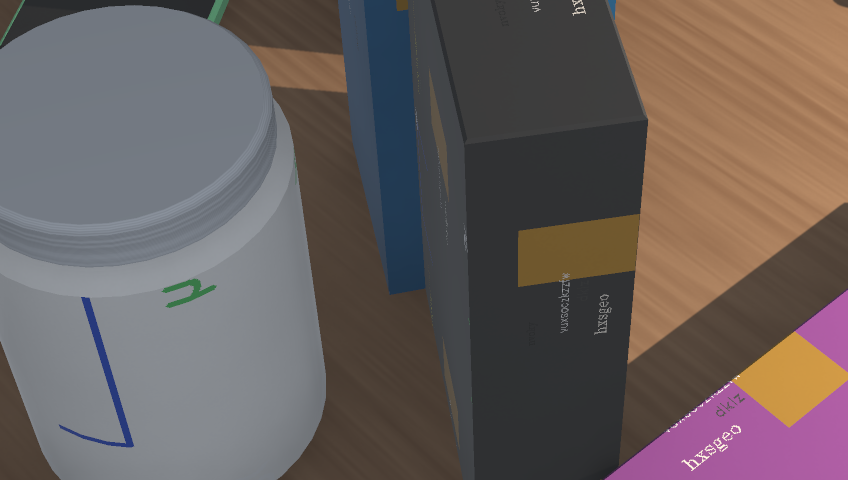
Q1. How much further from the lens than the spot at (x=581, y=17) is the spot at (x=413, y=138), in centimeters?
A1. ~11.0 cm

Q2. What's the as-the-crow-flies distance from the jar @ (x=154, y=251) to the spot at (x=690, y=176), in centimeters?
A2. ~22.5 cm

Q3. Is the jar @ (x=154, y=251) less than 82 cm from the camera? True or false?
A3. true

Q4. Which is closer to where the photo was taken from, the spot at (x=307, y=223) or the spot at (x=110, y=173)?
A4. the spot at (x=110, y=173)

Q5. distance camera the spot at (x=690, y=176)
Give it in centimeters.
A5. ~55.8 cm

Q6. Which has the larger distance to the camera, the spot at (x=642, y=266) or the spot at (x=835, y=420)?
A6. the spot at (x=642, y=266)

